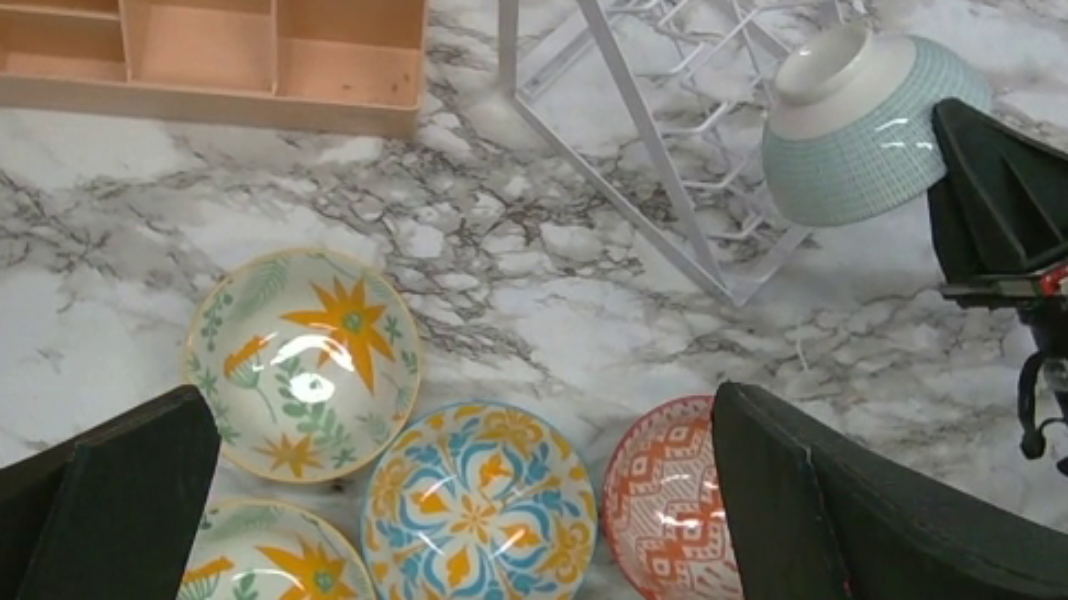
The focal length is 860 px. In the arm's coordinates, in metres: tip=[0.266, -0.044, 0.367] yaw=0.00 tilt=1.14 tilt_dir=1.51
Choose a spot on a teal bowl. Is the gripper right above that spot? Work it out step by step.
Teal bowl: at (864, 119)
Going straight down, the gripper lands at: (403, 489)
Offset right in the picture ≈ 0.200 m
Offset up in the picture ≈ 0.157 m
Picture right, in the arm's axes = (cos(yaw), sin(yaw)) = (cos(0.00), sin(0.00)) = (1.000, 0.000)
Picture up, in the arm's axes = (-sin(yaw), cos(yaw)) = (0.000, 1.000)
Move = offset right × picture right + offset up × picture up = 0.200 × (1.000, 0.000) + 0.157 × (0.000, 1.000) = (0.200, 0.157) m
New position = tip + move = (0.266, -0.044) + (0.200, 0.157) = (0.466, 0.113) m
Length of the move = √(0.200² + 0.157²) = 0.254 m
Lined up (within 0.02 m)? 0.254 ≥ 0.02, so no
